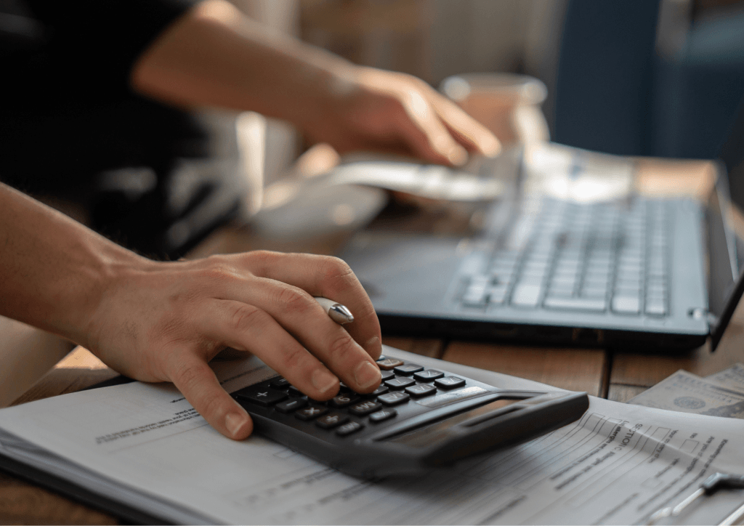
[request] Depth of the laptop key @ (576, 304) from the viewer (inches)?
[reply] 25.7 in
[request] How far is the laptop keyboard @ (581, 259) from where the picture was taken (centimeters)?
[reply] 74.9 cm
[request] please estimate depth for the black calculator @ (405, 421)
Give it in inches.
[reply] 19.0 in
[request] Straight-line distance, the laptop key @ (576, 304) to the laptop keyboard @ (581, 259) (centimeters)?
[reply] 10.3 cm
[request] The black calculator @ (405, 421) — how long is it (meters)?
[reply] 0.169 m
